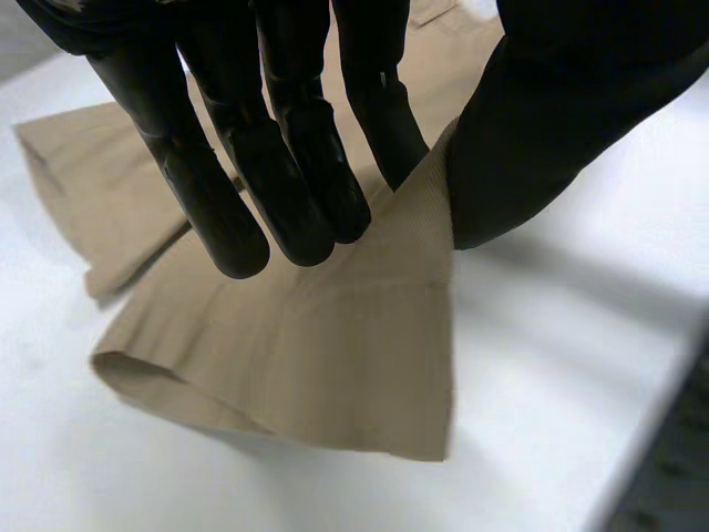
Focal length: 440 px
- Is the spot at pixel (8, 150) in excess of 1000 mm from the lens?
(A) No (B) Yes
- A
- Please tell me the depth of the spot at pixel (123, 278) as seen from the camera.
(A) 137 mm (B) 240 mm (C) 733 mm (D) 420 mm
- D
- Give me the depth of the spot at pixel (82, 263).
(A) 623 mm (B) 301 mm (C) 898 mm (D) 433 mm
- D
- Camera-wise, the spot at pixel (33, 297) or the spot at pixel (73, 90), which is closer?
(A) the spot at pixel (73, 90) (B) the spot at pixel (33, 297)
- B
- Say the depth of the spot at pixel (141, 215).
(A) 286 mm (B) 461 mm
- B
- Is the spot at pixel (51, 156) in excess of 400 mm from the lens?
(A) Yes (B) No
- A
